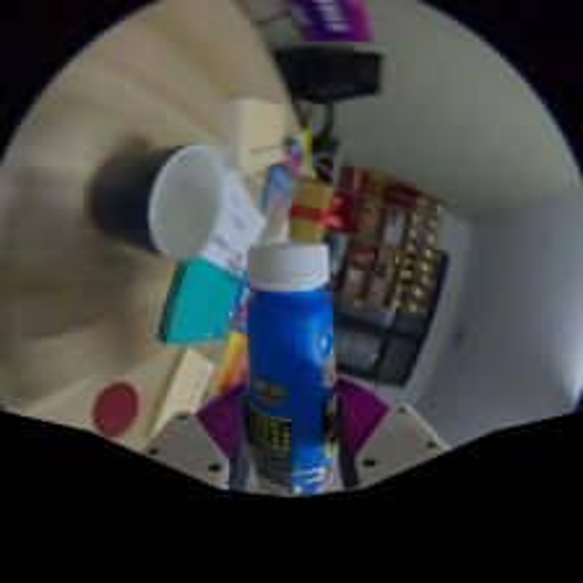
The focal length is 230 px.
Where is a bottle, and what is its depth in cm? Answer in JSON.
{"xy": [287, 365], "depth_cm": 10.2}
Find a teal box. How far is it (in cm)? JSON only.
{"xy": [199, 303], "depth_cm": 32.5}
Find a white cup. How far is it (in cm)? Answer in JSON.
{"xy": [178, 196], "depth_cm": 12.2}
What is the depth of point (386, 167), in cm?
249.1
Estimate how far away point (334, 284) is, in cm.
315.5
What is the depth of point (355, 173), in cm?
283.1
